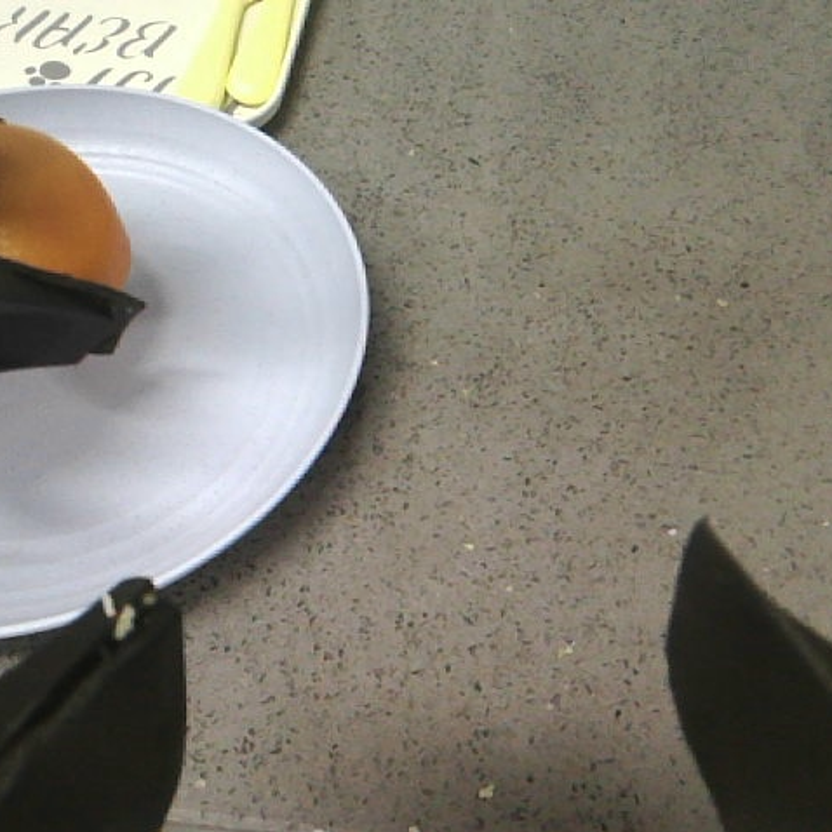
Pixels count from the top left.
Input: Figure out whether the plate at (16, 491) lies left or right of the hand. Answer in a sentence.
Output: For the plate at (16, 491), it's left.
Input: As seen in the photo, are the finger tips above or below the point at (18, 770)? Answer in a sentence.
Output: In the photo, the finger tips are above the point at (18, 770).
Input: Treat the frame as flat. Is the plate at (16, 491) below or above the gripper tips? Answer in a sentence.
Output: In the frame, the plate at (16, 491) is above the gripper tips.
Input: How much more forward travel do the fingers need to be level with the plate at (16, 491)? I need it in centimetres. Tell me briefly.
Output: Something like 15 cm.
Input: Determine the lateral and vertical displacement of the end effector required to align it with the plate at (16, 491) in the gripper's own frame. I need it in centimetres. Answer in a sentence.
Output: The gripper should go 13 cm left and 6 cm down.
